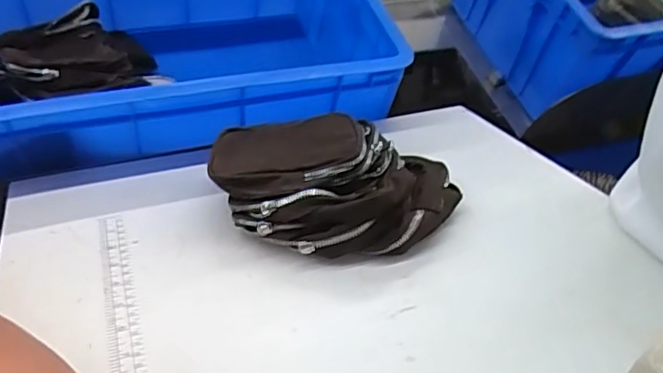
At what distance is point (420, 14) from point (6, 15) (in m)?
0.680

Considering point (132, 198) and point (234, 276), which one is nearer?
point (234, 276)

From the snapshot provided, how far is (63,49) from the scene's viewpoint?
659mm

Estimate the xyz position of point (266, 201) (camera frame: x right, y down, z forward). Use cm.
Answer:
(-5.1, 1.2, 43.7)

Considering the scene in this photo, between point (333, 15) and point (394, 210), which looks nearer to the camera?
point (394, 210)

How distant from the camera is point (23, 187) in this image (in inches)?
21.11

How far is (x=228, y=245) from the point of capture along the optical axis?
18.16 inches

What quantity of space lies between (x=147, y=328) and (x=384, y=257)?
186 mm

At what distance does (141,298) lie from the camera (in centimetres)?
41.4

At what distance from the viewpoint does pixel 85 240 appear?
0.466 metres

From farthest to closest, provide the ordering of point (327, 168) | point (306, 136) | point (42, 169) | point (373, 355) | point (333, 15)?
point (333, 15) → point (42, 169) → point (306, 136) → point (327, 168) → point (373, 355)

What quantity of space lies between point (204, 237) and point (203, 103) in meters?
0.167

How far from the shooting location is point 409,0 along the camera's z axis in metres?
1.060

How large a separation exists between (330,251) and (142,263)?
0.151 metres

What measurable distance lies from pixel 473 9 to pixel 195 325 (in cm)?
81.9

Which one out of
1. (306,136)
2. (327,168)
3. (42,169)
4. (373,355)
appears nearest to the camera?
(373,355)

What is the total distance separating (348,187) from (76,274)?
0.733 ft

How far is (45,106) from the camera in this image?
51.3 cm

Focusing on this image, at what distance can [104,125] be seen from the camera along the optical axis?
0.550 metres

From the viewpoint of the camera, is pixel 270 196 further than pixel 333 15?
No

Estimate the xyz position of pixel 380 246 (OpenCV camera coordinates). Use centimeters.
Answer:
(3.8, 4.7, 43.6)

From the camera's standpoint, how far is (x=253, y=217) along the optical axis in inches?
17.42

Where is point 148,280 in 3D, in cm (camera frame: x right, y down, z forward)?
(-14.1, 7.3, 42.9)
